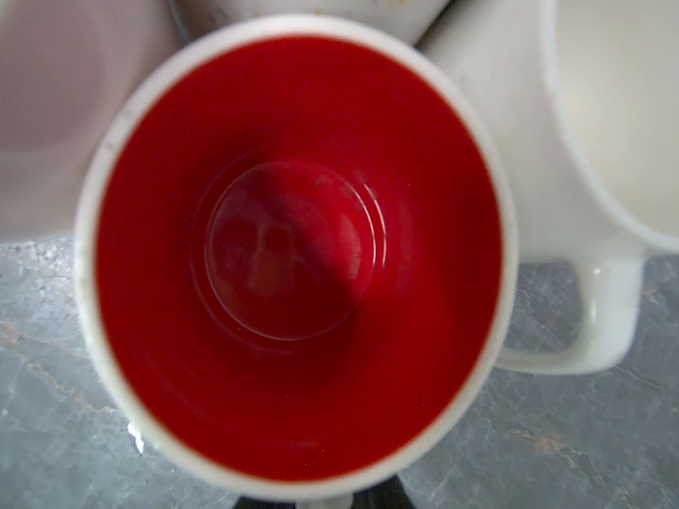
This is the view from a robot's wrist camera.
- What's the camera depth reading for the spot at x=428, y=395?
- It's about 0.068 m away.
- I need the actual distance from the spot at x=428, y=395 to the spot at x=506, y=100, not the on-screen one.
- Somewhere around 0.064 m.
- the spot at x=585, y=220 further from lens than the spot at x=72, y=365
Reply YES or NO.
- NO.
- Which is nearer to us in this shot, the spot at x=623, y=494 or the spot at x=506, y=100?
- The spot at x=506, y=100 is nearer the lens.
- I want to know how far the spot at x=326, y=440 is from the camera.
- It's roughly 0.068 m from the lens.
- Taking depth into account, what's the distance between the spot at x=6, y=274 and the spot at x=585, y=220?
- That's roughly 0.194 m.
- What is the distance between the camera and the spot at x=6, y=274?
- I'd say 0.107 m.
